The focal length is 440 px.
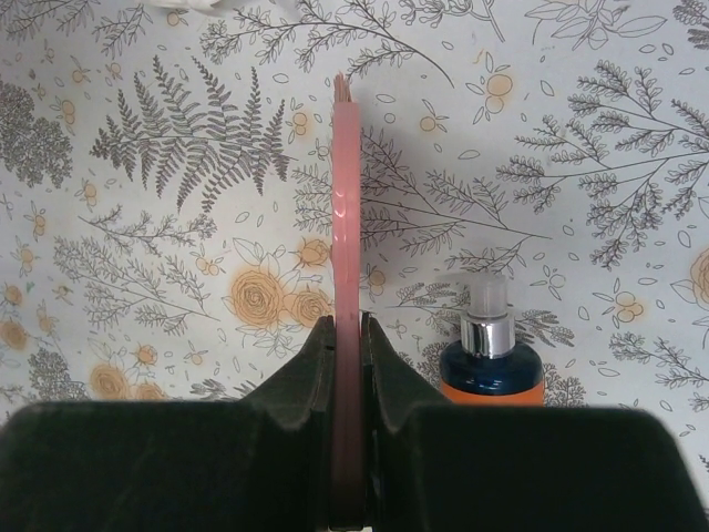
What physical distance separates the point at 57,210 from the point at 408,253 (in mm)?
278

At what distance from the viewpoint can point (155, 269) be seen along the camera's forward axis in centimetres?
32.5

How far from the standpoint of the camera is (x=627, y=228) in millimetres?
232

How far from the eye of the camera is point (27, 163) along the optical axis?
0.34 metres

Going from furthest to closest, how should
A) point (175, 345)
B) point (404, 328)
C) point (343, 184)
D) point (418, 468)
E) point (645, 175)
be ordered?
point (175, 345)
point (404, 328)
point (645, 175)
point (343, 184)
point (418, 468)

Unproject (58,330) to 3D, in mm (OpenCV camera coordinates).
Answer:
(-254, 51, 369)

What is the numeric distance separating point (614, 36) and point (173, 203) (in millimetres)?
282

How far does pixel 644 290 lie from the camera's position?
0.777ft

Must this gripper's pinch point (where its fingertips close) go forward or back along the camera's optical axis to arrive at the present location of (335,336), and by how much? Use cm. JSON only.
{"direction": "back", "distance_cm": 3.0}

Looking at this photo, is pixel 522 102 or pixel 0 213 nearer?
pixel 522 102

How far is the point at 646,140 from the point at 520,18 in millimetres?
90

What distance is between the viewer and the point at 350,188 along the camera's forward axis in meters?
0.15

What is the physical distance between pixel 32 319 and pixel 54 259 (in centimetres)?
6.7

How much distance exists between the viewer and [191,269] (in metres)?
0.32

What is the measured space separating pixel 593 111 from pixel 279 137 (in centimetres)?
17.8

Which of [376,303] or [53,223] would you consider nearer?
[376,303]

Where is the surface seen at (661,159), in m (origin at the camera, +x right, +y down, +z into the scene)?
(0.157, -0.057, 0.220)

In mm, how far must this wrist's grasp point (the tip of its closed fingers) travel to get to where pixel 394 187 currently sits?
134

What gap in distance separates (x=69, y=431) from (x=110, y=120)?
333mm

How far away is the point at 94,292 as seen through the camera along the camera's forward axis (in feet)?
1.14

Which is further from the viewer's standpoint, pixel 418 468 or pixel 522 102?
pixel 522 102

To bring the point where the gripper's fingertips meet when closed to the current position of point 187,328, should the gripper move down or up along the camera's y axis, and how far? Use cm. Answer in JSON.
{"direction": "down", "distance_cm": 2.5}

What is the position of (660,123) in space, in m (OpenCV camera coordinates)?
(0.154, -0.074, 0.216)

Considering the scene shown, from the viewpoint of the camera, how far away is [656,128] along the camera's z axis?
217 mm

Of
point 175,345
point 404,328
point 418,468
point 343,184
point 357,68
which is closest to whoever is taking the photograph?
point 418,468

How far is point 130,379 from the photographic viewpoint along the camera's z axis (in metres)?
0.36

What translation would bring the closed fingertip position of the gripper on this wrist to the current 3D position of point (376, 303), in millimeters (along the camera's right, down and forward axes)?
(15, 2, 133)
